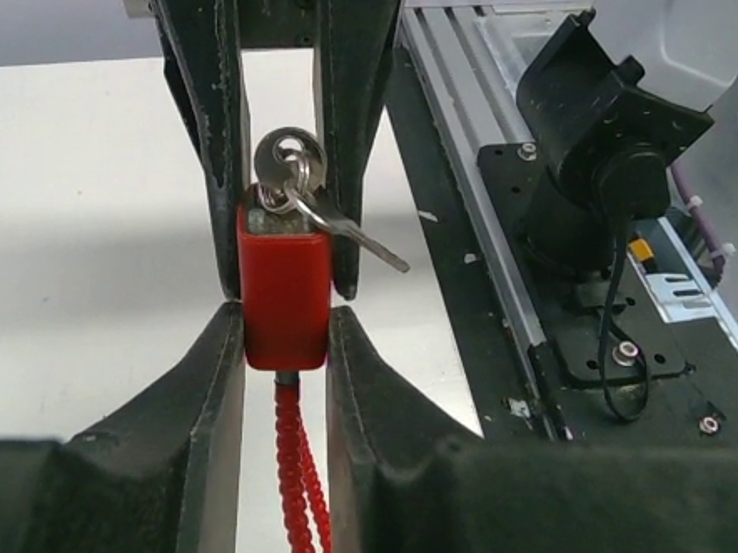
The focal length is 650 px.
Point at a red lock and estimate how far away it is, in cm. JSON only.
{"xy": [284, 256], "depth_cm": 12.2}
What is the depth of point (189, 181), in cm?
47.6
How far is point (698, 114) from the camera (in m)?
0.311
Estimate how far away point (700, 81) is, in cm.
29.8
